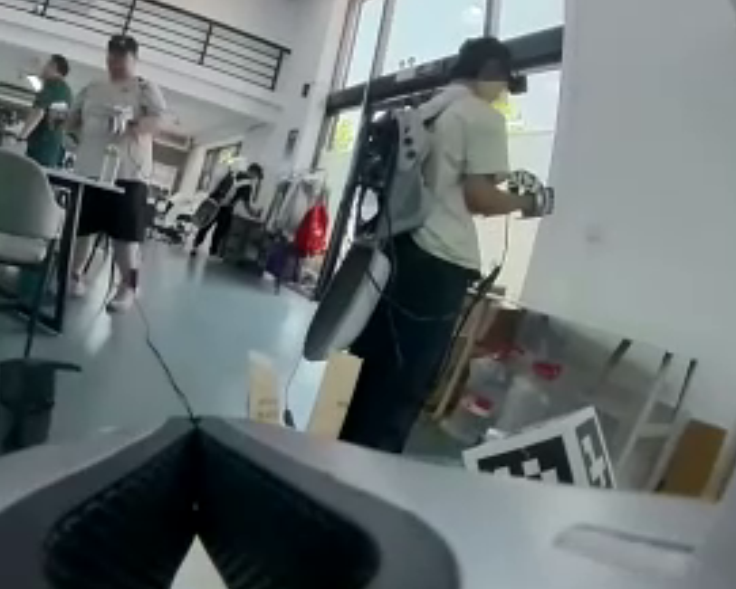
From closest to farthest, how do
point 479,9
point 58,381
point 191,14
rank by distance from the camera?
point 58,381 → point 479,9 → point 191,14

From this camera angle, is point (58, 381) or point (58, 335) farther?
point (58, 335)

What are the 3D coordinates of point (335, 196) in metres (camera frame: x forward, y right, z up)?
(5.123, -0.363, 1.203)

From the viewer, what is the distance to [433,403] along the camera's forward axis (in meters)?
2.511

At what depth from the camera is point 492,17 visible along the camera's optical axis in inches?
138.03

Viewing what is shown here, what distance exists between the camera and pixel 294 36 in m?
5.998

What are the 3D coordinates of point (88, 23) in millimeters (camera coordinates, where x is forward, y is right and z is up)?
(4110, -3718, 3933)

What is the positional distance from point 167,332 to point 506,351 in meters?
1.923

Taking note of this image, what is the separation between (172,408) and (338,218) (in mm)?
3823

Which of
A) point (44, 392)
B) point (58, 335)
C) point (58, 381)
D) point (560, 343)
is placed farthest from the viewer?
point (560, 343)

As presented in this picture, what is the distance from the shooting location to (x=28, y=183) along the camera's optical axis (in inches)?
37.05

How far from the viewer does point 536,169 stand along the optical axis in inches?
128.77

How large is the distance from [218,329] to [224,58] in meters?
4.985

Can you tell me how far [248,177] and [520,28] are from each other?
12.575ft

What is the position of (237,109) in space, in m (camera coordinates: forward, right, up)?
(5.695, -1.847, 2.835)

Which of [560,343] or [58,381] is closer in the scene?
[58,381]

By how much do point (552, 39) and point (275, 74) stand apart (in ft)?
14.861

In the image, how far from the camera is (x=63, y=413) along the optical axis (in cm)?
107.8

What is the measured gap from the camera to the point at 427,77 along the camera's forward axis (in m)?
4.029

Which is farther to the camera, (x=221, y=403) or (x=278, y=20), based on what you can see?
(x=278, y=20)

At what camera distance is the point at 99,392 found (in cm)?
129.1

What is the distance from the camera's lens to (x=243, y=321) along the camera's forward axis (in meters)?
3.004

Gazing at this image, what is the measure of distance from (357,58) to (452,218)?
491.0 centimetres
